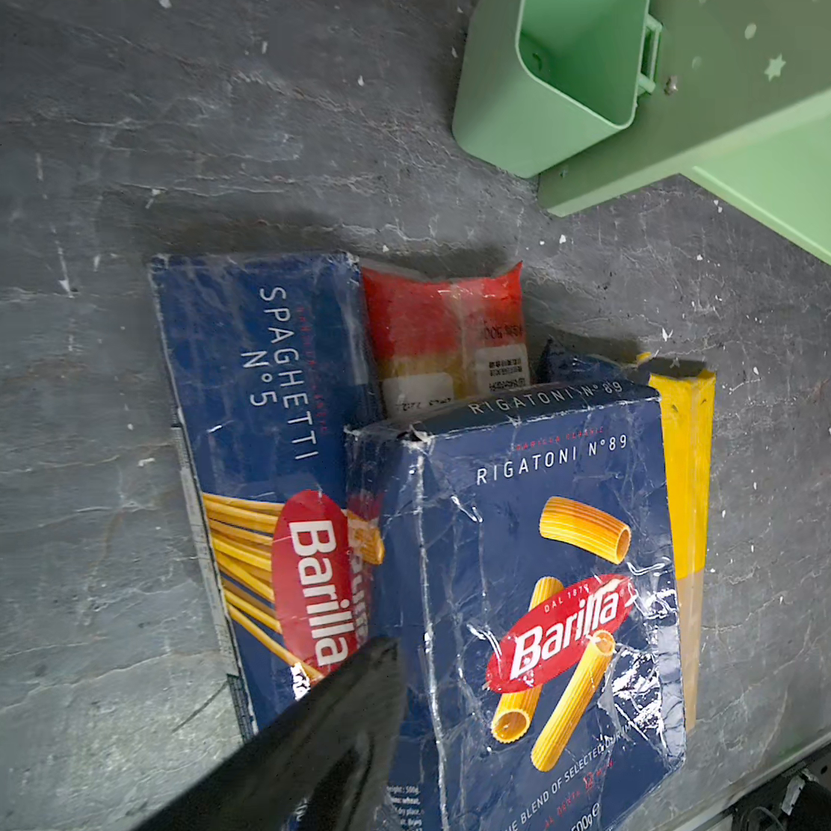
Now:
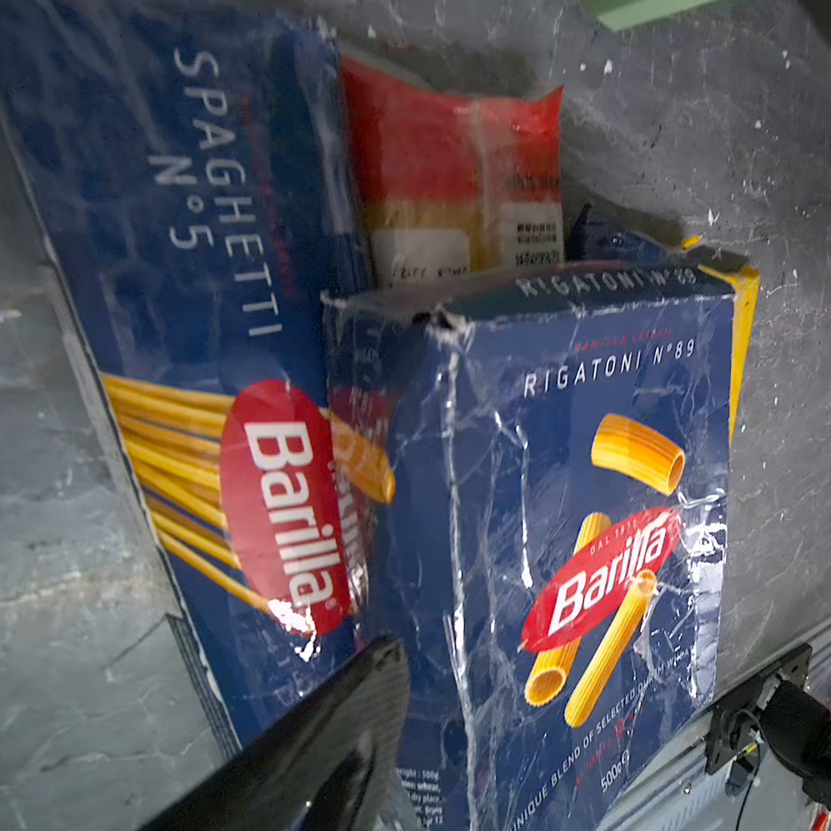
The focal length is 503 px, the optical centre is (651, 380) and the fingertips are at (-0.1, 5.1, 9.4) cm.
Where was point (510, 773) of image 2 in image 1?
[481, 800]
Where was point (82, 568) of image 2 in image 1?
[172, 643]
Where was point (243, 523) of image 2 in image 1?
[285, 597]
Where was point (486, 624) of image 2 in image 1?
[454, 660]
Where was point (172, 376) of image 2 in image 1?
[245, 491]
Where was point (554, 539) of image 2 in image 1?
[510, 597]
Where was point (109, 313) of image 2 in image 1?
[210, 452]
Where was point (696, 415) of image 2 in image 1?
[636, 495]
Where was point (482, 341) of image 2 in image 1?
[441, 446]
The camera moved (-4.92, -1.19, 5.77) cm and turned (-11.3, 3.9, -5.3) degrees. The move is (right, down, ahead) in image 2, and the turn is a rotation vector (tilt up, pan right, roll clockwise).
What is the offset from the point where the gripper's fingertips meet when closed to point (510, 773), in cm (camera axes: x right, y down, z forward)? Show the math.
Same point in image 1: (481, 800)
Lens distortion: small
With the camera's turn undone = (481, 800) rotated by (11.3, -3.9, 5.3) degrees = (436, 646)
Parallax in y = 646 - 773 = -127 px
Pixels from centre = 646 - 380 = 266 px
Depth = (focal length * move down - pixels from centre * move ahead) / parallax = (503 * (-1.19) - 266 * 5.77) / (-127) = (-598.57 - 1534.82) / (-127) = -2133.39 / (-127) = 16.8 cm
Right of the camera ≈ -4.7 cm
Down from the camera ≈ 12.3 cm
Offset = (right, down, depth) - fingertips = (-4.7, 12.3, 16.8) - (-0.1, 5.1, 9.4) = (-4.6, 7.2, 7.4) cm
Is that point where the fingertips would close? no
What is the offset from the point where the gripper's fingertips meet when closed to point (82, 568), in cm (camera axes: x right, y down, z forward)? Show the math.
Same point in image 1: (172, 643)
Lens distortion: small, but non-square pixels can throw off triangulation
Depth ≈ 15.5 cm
Right of the camera ≈ -17.6 cm
Down from the camera ≈ 5.5 cm
Offset = (right, down, depth) - fingertips = (-17.6, 5.5, 15.5) - (-0.1, 5.1, 9.4) = (-17.5, 0.4, 6.1) cm
Is that point where the fingertips would close? no
